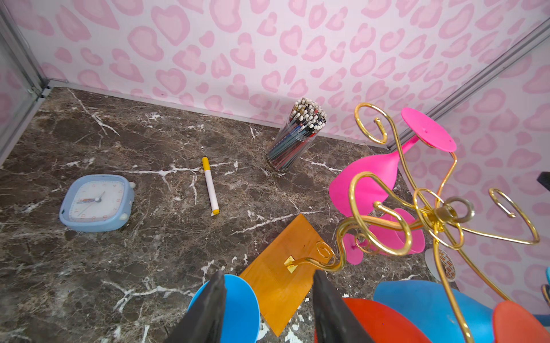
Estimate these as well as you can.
Would taping a card over the left half of the image leave the blue alarm clock mostly uncovered?
no
From the camera's perspective, if the gripper moves sideways to knock the blue alarm clock aside, is the gripper side farthest from the blue alarm clock its right or left?
right
